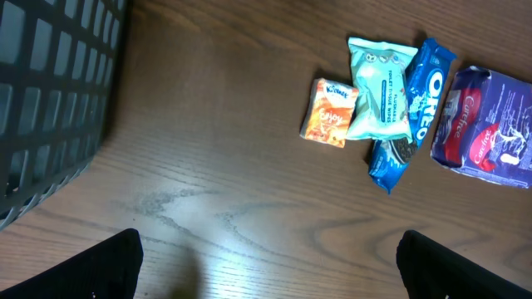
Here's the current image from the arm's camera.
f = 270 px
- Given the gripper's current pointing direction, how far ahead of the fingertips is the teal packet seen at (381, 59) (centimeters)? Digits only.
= 25.4
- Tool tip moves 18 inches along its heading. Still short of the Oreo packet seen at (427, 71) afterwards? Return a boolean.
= False
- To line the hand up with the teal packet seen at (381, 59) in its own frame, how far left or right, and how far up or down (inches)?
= right: 5.1 and up: 1.2
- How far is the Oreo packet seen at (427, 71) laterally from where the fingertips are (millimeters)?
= right: 193
